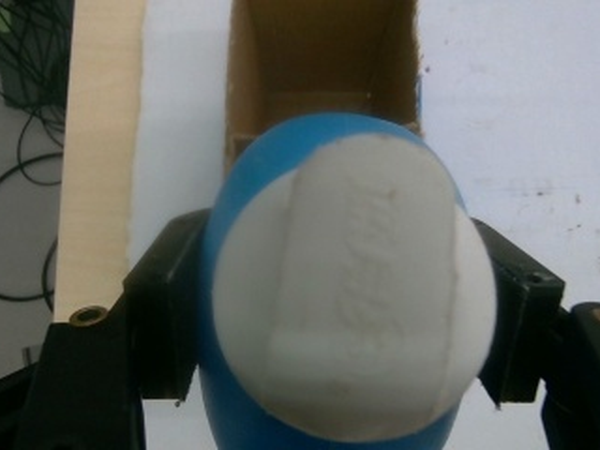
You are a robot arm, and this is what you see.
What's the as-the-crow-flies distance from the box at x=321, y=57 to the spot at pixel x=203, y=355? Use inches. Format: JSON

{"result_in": 11.1}

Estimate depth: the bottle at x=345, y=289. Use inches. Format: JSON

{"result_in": 2.4}

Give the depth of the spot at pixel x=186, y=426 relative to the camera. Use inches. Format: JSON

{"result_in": 13.9}

